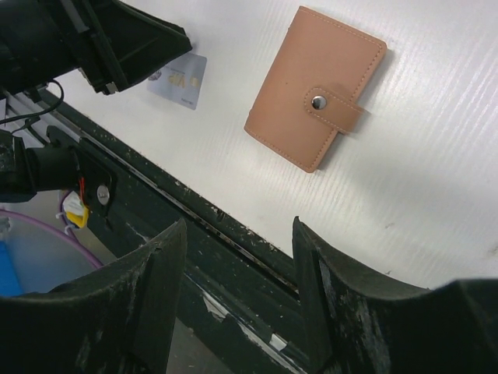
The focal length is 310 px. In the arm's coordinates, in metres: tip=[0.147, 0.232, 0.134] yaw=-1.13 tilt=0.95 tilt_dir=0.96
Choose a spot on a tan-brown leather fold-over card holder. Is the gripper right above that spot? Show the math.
Tan-brown leather fold-over card holder: at (325, 61)
Going straight down, the gripper lands at: (329, 201)
Error right in the picture ≈ 0.004 m
Error up in the picture ≈ 0.103 m
Picture right, in the arm's axes = (cos(yaw), sin(yaw)) = (cos(-1.13), sin(-1.13)) = (0.427, -0.904)
Picture up, in the arm's axes = (-sin(yaw), cos(yaw)) = (0.904, 0.427)
Move = error right × picture right + error up × picture up = 0.004 × (0.427, -0.904) + 0.103 × (0.904, 0.427) = (0.095, 0.040) m
Goal = tip + move = (0.147, 0.232) + (0.095, 0.040) = (0.242, 0.272) m
Length of the move = √(0.095² + 0.040²) = 0.103 m
Lined up (within 0.02 m)? 0.103 ≥ 0.02, so no
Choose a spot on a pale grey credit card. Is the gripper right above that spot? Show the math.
Pale grey credit card: at (177, 82)
Going straight down, the gripper lands at: (329, 201)
Error right in the picture ≈ -0.171 m
Error up in the picture ≈ 0.120 m
Picture right, in the arm's axes = (cos(yaw), sin(yaw)) = (cos(-1.13), sin(-1.13)) = (0.427, -0.904)
Picture up, in the arm's axes = (-sin(yaw), cos(yaw)) = (0.904, 0.427)
Move = error right × picture right + error up × picture up = -0.171 × (0.427, -0.904) + 0.120 × (0.904, 0.427) = (0.035, 0.206) m
Goal = tip + move = (0.147, 0.232) + (0.035, 0.206) = (0.182, 0.438) m
Length of the move = √(0.035² + 0.206²) = 0.209 m
Lined up (within 0.02 m)? 0.209 ≥ 0.02, so no
